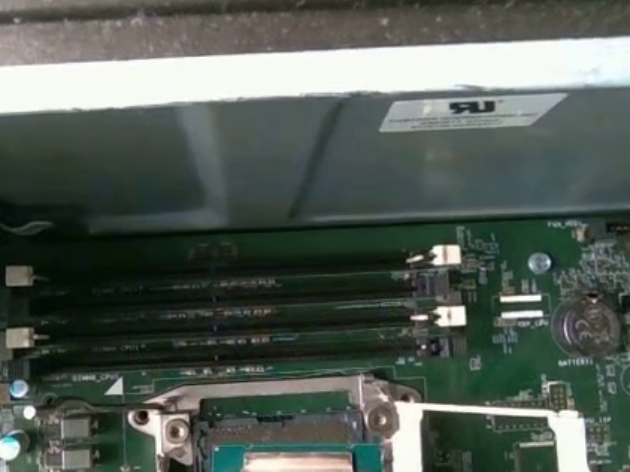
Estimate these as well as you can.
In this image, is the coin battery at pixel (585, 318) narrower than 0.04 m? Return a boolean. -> true
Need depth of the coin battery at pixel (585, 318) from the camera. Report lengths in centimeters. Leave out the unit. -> 20.8
